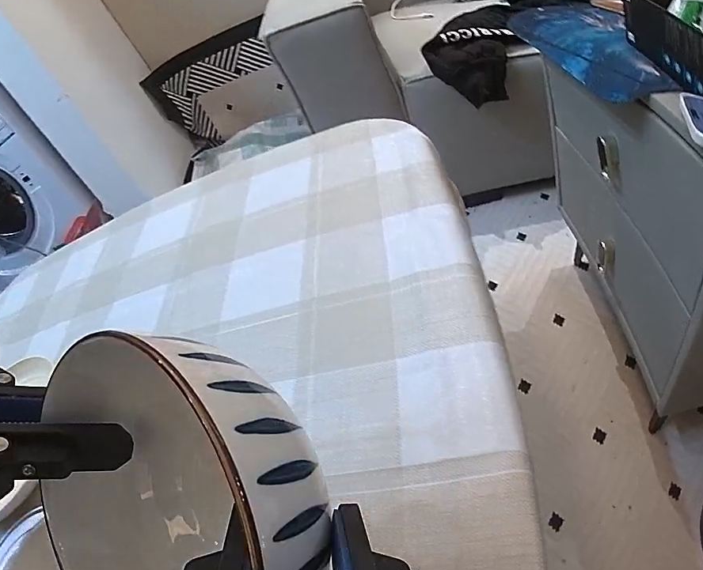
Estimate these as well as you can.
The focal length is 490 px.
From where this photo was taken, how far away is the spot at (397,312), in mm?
345 millimeters
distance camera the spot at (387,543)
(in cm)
23.4 centimeters
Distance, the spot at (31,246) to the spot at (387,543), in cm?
141.3 centimeters
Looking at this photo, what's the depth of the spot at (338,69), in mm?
817 millimeters
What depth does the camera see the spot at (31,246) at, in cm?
122.7 centimeters
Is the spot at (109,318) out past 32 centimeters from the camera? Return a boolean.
true
